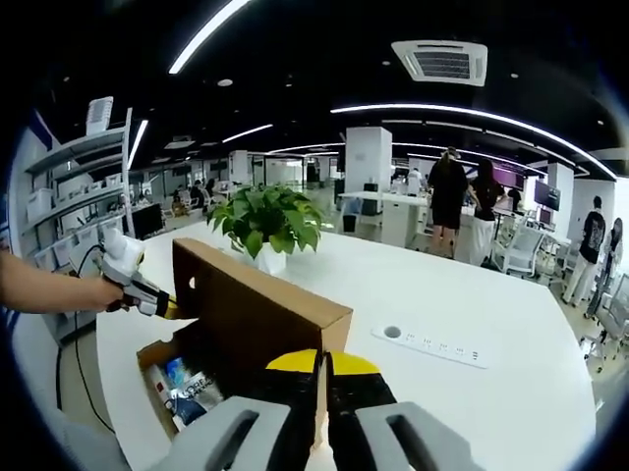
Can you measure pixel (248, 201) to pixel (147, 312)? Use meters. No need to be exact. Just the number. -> 0.40
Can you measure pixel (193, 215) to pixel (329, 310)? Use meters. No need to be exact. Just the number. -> 5.62
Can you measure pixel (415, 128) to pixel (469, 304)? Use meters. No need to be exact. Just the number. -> 6.12
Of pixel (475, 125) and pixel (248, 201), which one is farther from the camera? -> pixel (475, 125)
